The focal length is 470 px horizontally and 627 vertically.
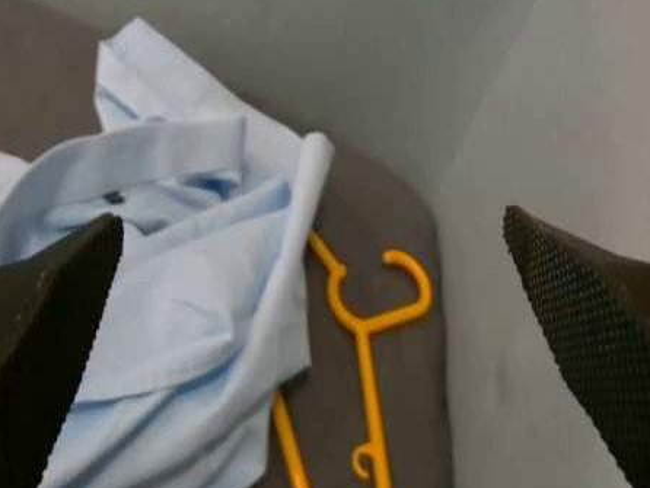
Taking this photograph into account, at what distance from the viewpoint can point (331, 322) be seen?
1.385ft

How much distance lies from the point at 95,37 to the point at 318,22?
25.1 centimetres

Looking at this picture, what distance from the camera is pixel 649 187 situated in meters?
0.329

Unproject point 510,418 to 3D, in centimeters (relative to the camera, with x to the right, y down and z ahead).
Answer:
(13.2, 9.4, 35.5)

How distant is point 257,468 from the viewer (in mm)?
319

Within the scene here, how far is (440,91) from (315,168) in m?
0.221

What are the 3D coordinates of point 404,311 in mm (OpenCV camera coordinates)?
(72, 47, 451)

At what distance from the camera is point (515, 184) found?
1.430 feet

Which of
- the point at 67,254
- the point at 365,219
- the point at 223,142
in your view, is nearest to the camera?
the point at 67,254

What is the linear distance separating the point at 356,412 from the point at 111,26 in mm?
441

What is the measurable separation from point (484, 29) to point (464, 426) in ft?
0.981

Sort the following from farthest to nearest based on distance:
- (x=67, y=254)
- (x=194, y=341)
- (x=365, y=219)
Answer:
(x=365, y=219) → (x=194, y=341) → (x=67, y=254)

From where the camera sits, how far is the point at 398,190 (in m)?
0.557

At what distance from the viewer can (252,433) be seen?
12.33 inches

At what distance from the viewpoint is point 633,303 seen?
86 millimetres

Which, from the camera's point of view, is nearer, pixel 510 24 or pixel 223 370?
pixel 223 370

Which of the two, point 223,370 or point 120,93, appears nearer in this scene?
point 223,370

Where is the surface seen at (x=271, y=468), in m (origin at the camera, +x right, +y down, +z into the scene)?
(-0.039, 0.121, 0.340)

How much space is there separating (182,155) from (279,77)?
22.7 centimetres

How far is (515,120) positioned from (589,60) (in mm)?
79

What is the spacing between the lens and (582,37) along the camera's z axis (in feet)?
1.335

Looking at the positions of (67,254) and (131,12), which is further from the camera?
(131,12)

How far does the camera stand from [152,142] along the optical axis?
1.127ft
